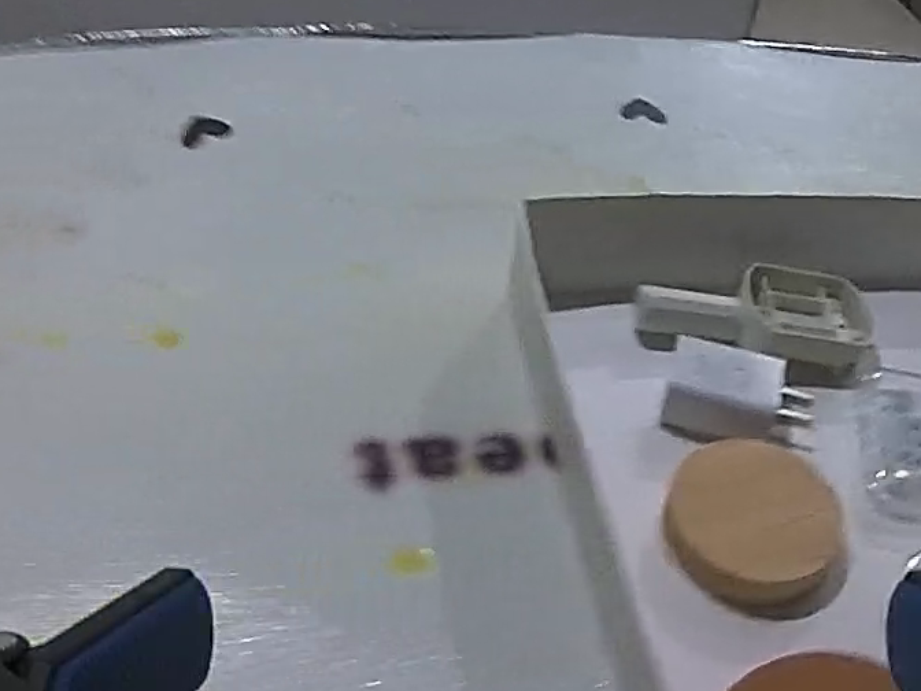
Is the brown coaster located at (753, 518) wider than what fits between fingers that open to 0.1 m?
No.
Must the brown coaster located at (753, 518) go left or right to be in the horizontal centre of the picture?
Left.
